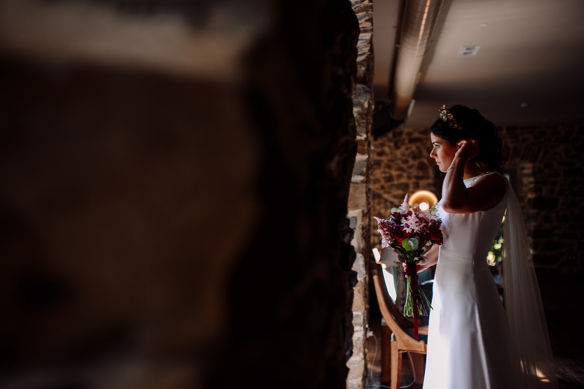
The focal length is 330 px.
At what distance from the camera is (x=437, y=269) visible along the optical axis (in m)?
1.77

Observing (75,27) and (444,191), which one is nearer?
(75,27)

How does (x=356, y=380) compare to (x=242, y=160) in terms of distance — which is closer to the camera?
(x=242, y=160)

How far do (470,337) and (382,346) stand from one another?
1451mm

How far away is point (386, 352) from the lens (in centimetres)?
286

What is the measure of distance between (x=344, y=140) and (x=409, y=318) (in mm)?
2916

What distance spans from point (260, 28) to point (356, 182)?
1831mm

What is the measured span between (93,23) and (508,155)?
9880 millimetres

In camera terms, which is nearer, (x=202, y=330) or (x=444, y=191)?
(x=202, y=330)

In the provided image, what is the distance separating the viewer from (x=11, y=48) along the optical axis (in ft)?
0.67

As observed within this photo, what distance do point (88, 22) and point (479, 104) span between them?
7659 mm

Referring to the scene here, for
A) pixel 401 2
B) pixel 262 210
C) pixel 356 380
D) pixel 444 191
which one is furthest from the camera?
pixel 401 2

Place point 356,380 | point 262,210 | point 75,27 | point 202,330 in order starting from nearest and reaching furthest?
1. point 75,27
2. point 202,330
3. point 262,210
4. point 356,380

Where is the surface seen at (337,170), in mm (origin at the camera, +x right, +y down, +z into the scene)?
(80, -43, 580)

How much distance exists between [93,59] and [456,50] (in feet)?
16.5

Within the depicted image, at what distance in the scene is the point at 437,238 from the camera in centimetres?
168

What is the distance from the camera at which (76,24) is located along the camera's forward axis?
9.3 inches

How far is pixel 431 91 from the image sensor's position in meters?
5.74

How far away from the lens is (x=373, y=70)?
3623mm

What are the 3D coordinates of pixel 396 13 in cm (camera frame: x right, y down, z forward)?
(109, -190, 345)

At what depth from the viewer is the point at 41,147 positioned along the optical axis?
0.21m

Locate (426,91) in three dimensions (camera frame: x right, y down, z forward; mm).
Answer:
(2358, -1810, 5754)

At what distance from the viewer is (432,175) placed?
791 centimetres
